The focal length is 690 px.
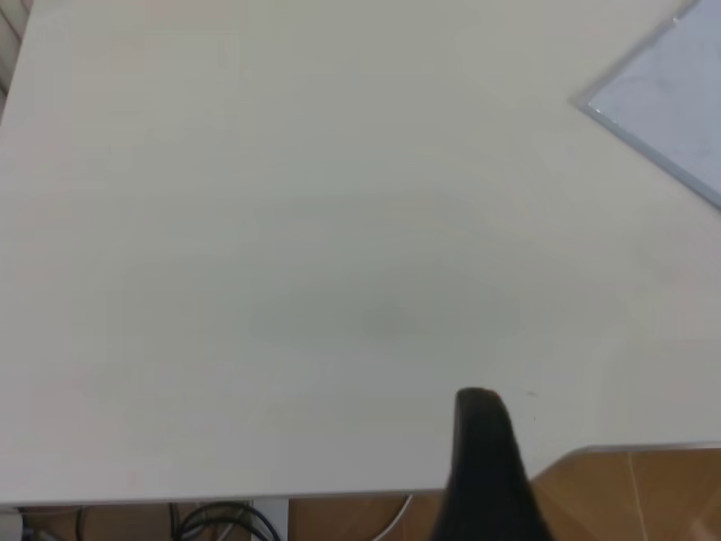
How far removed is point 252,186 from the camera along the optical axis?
0.562m

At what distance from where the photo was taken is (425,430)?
0.468 meters

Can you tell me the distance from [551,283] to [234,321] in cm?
23.6

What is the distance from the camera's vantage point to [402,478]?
0.454m

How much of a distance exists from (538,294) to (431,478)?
156 millimetres

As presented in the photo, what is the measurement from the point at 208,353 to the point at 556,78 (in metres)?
0.371

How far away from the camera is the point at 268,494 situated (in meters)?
0.452

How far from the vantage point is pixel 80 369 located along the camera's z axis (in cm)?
49.6

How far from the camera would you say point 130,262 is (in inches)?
21.02

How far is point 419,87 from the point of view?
601 mm

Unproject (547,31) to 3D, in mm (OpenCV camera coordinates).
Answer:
(166, -213, 623)

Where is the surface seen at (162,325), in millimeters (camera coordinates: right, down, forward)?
(-145, 40, 510)

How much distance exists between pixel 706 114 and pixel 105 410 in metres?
0.519

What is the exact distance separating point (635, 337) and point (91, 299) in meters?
0.397

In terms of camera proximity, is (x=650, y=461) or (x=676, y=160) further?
(x=650, y=461)

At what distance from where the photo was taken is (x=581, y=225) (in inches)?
21.11

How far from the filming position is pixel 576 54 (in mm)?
610

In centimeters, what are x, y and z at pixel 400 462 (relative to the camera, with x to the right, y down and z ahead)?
(2.6, 12.8, 45.9)

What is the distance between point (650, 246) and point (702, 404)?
123 mm

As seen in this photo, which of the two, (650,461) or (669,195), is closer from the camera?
(669,195)
